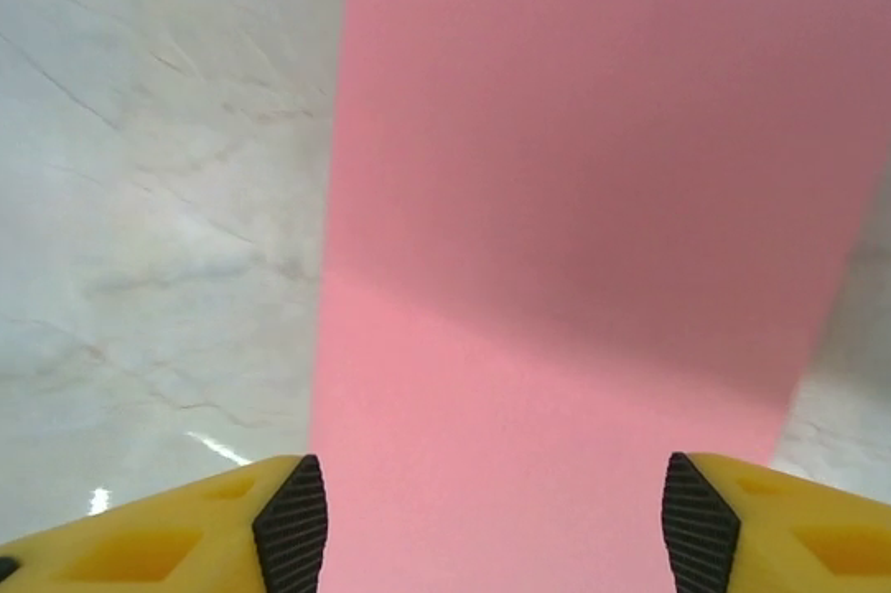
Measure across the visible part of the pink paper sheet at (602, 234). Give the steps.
True size ≈ 10.4 cm
Edge pixels: (330, 213), (846, 253)
Size in pixels = sqrt((846 - 330)^2 + (253 - 213)^2) = 518 px
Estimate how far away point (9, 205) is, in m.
0.189
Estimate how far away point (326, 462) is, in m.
0.163
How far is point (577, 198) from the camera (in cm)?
12.6
